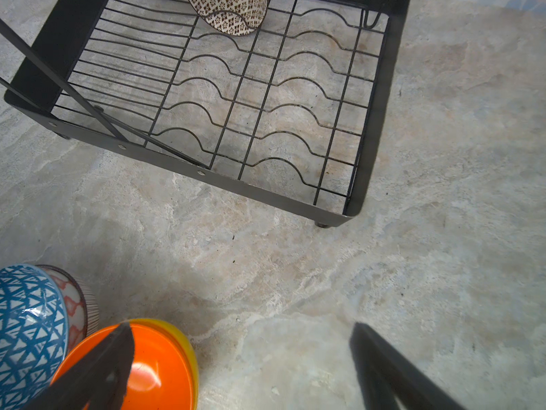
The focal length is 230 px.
How far does the spot at <287, 332> lie from the point of view of this shot?
Answer: 25.5 cm
How far does the spot at <246, 202> lie from the point of view of this shot?
Answer: 28.2 cm
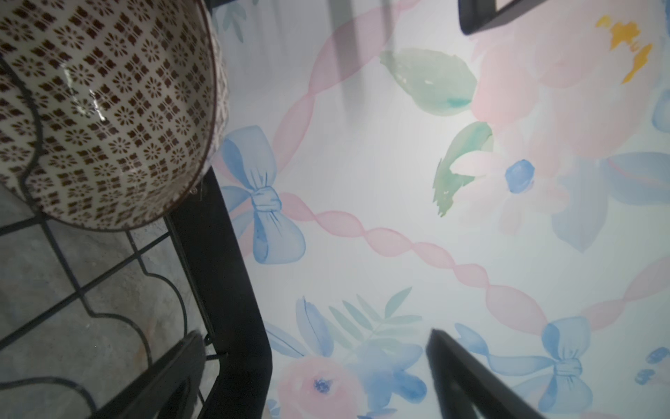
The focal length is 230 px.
How far does the spot at <295, 14> lie from the point of view of this shot?
Answer: 20.0 cm
How far does the spot at <510, 87> lie from the point of view of this shot?
Answer: 20.7 cm
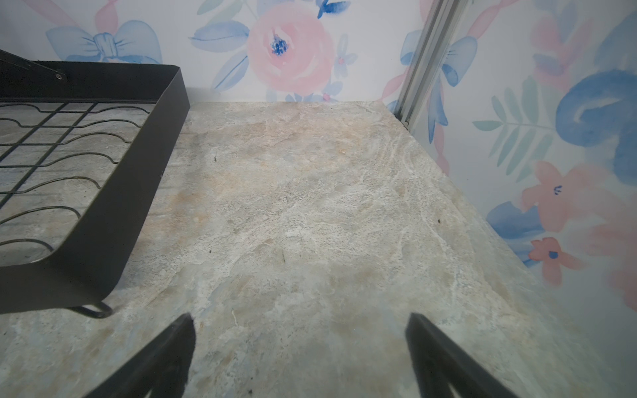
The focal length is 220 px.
How far does the spot at <255, 250> lie from the point of view of this shot?
Answer: 20.8 cm
How far does the spot at <553, 252> lie from the point of view of this shot?
Answer: 24.3 cm
